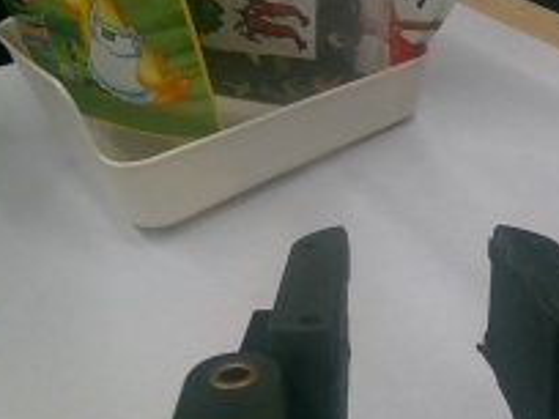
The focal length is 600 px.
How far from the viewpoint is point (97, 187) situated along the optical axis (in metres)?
0.39

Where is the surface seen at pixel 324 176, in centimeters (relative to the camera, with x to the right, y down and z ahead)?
(2.9, -2.0, 37.5)

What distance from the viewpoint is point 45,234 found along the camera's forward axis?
0.36 meters

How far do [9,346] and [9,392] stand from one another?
0.090ft

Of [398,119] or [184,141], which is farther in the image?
[398,119]

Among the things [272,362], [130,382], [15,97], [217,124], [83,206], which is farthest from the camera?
[15,97]

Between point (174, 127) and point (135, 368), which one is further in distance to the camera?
point (174, 127)

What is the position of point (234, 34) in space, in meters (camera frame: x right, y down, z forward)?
(-0.025, -0.102, 0.358)

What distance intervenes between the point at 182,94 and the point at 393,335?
16.5 centimetres

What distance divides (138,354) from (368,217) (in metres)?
0.14

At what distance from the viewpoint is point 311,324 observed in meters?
0.07

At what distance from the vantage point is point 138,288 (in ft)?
1.05

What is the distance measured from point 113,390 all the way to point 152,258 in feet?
0.27

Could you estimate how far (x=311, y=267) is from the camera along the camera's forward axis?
0.296 feet

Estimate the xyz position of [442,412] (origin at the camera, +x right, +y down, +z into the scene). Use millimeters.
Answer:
(69, 86, 243)

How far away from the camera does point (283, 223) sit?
347mm

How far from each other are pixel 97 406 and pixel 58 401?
1.9cm

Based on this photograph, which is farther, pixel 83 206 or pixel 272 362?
pixel 83 206

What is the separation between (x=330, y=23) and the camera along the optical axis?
341 millimetres

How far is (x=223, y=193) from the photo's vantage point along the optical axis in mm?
351

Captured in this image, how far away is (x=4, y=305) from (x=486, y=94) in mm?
341

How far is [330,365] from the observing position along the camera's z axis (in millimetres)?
73

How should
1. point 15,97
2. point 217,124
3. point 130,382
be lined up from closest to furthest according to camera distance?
point 130,382 < point 217,124 < point 15,97
